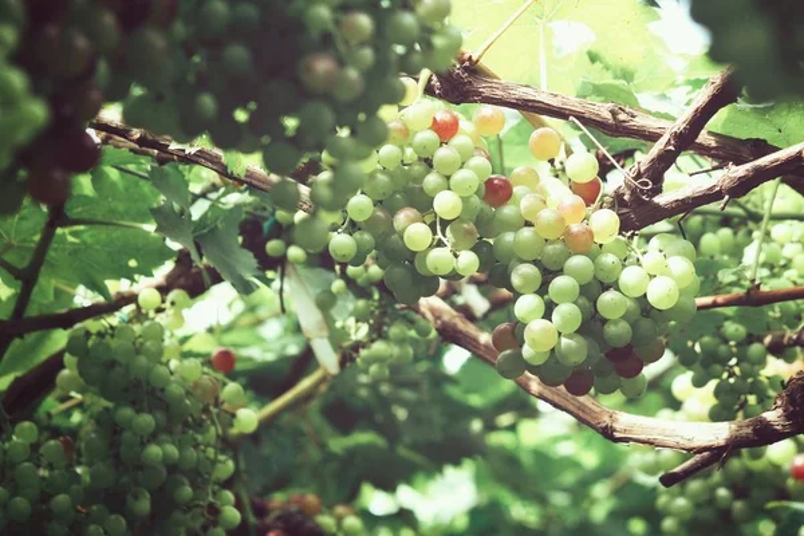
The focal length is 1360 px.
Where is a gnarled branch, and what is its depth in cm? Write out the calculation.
Pixel: (680, 136)
Endpoints: (626, 198), (733, 70)
Size in pixels = sqrt((733 - 626)^2 + (198 - 70)^2) = 167 px
True size ≈ 9.8 cm
Depth = focal length * true size / size in pixels = 1360 * 9.8 / 167 = 79.8 cm
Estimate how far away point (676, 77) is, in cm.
103.6
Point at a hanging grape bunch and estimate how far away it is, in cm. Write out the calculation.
Pixel: (580, 282)
Endpoints: (532, 134), (631, 397)
Size in pixels = sqrt((631 - 532)^2 + (397 - 134)^2) = 281 px
True size ≈ 16.8 cm
Depth = focal length * true size / size in pixels = 1360 * 16.8 / 281 = 81.3 cm
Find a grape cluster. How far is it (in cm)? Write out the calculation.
Pixel: (508, 244)
Endpoints: (287, 184), (685, 320)
Size in pixels = sqrt((685 - 287)^2 + (320 - 184)^2) = 421 px
True size ≈ 25.2 cm
Depth = focal length * true size / size in pixels = 1360 * 25.2 / 421 = 81.4 cm
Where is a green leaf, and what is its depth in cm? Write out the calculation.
Pixel: (229, 252)
Endpoints: (219, 224), (247, 292)
Size in pixels = sqrt((247 - 219)^2 + (292 - 224)^2) = 74 px
True size ≈ 5.6 cm
Depth = focal length * true size / size in pixels = 1360 * 5.6 / 74 = 102.9 cm
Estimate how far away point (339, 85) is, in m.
0.620
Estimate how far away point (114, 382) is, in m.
0.978
